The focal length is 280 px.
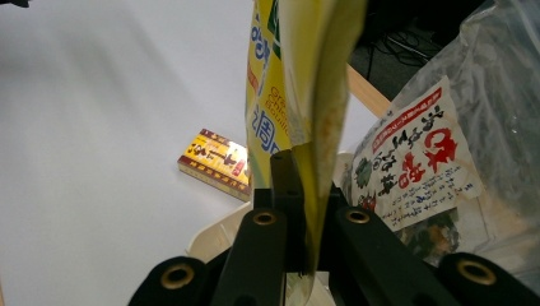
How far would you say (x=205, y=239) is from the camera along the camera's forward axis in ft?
0.874

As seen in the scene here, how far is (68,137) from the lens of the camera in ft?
1.164

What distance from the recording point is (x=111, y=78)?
16.57 inches

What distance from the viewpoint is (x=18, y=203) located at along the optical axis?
0.301 meters

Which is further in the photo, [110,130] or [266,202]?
[110,130]

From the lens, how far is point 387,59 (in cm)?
175.4

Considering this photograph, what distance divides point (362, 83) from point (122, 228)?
45.0 centimetres

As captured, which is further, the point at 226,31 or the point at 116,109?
the point at 226,31

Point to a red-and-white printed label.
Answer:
(413, 158)

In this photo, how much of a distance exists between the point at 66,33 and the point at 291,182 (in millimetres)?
550

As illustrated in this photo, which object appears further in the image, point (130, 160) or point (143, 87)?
point (143, 87)

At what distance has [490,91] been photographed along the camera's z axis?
0.156 metres

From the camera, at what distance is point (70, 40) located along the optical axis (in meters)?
0.454

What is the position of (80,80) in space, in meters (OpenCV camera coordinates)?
(-0.281, -0.107, 0.409)

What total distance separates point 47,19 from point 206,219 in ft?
1.512

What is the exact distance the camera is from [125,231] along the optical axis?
0.986 feet

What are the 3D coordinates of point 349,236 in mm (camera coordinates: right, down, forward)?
(19, 19, 65)

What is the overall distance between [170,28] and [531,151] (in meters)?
0.538
